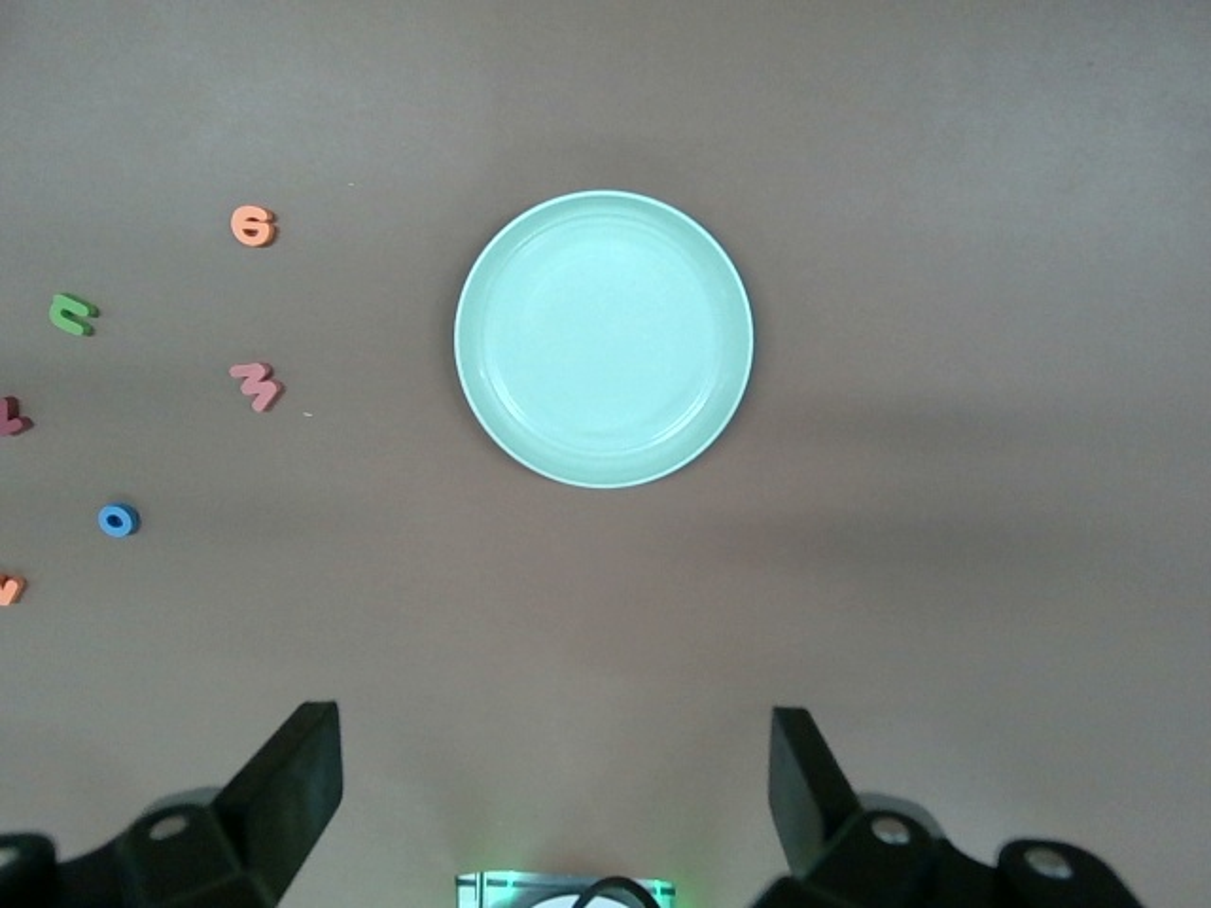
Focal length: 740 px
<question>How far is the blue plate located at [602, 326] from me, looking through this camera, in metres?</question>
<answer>0.503 m</answer>
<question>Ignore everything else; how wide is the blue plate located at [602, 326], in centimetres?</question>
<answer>19.7 cm</answer>
